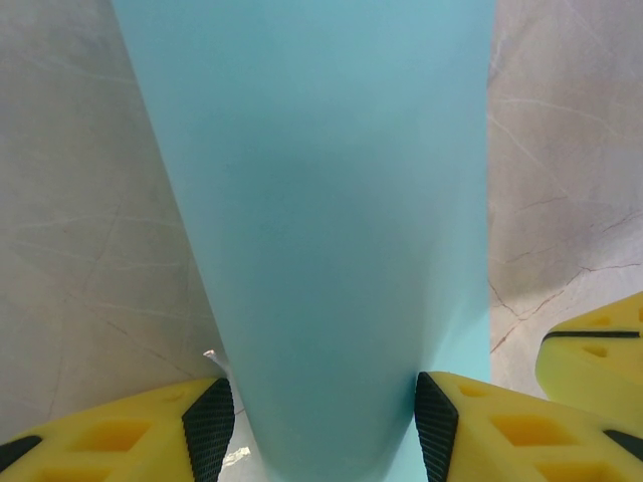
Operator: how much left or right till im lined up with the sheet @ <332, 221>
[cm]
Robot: 0.3 cm to the right or so.
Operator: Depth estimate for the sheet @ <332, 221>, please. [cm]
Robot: Somewhere near 8.9 cm.
